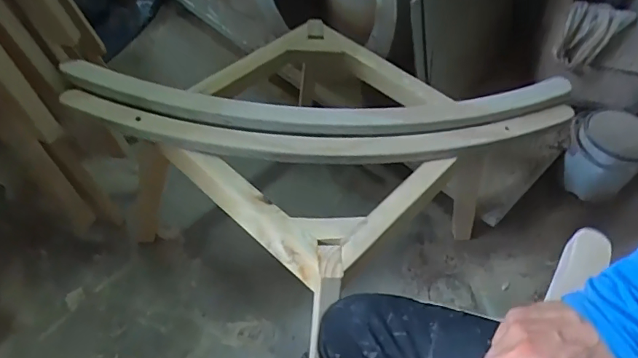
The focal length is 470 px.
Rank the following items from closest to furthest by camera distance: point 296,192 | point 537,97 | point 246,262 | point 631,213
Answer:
point 537,97 → point 246,262 → point 296,192 → point 631,213

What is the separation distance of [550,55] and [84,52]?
126.1 cm

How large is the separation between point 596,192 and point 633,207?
0.512 ft

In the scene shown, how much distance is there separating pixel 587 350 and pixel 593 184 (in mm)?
1025

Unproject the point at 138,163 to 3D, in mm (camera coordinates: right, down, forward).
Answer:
(-383, -33, 989)

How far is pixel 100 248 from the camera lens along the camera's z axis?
1.053 meters

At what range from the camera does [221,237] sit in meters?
0.993

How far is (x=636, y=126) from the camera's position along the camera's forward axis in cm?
129.2

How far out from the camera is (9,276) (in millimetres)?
1039

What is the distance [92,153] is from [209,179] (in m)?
0.408

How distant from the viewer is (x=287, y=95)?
133.9 cm

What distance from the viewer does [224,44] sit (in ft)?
4.577

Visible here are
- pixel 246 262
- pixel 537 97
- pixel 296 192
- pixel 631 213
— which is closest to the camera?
pixel 537 97

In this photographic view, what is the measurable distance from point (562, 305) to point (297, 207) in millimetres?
828

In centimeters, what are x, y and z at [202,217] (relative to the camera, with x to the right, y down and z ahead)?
(-25.3, 8.3, 101.2)

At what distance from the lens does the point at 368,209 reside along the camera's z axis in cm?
121.9

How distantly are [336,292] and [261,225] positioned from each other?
147 mm

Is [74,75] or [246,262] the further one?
[246,262]

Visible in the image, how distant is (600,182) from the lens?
4.057 ft

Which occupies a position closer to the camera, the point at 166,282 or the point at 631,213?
the point at 166,282

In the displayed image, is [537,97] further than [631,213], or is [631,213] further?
[631,213]

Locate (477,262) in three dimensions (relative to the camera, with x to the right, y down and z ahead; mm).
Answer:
(388, 204, 1140)

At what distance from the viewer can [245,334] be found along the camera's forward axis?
942 millimetres
